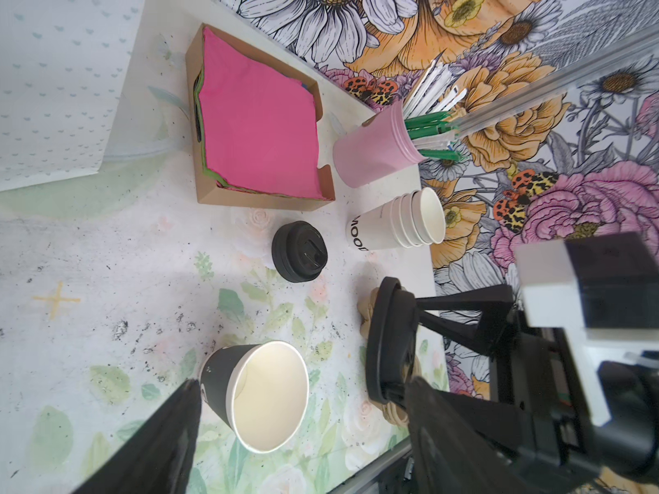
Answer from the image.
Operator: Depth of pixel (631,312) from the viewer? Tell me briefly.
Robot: It's roughly 4.9 in from the lens.
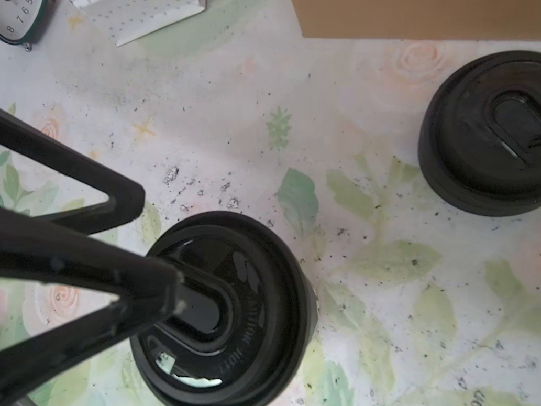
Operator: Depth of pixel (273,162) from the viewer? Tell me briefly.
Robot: It's roughly 11.5 in from the lens.
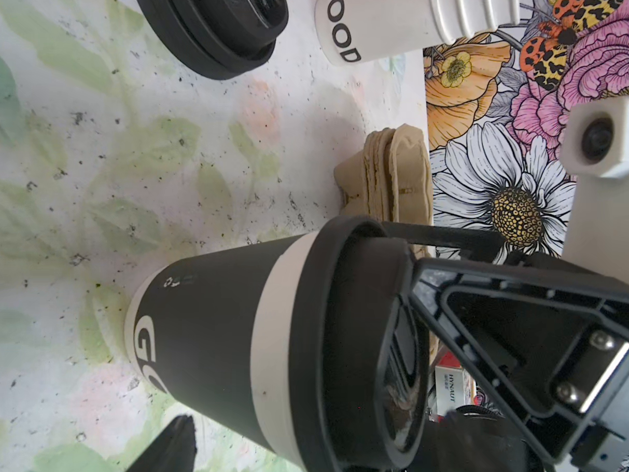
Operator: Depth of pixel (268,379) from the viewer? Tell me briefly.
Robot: It's roughly 4.0 in from the lens.
